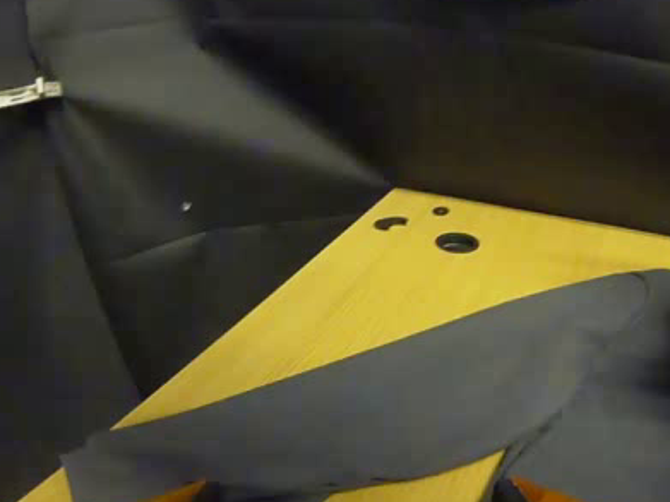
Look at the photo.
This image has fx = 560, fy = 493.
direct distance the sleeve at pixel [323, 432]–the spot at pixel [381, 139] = 48.4 centimeters
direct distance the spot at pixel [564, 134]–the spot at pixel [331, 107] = 31.2 centimeters
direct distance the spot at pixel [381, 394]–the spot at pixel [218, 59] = 56.8 centimeters
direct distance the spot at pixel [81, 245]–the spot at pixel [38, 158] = 14.9 centimeters
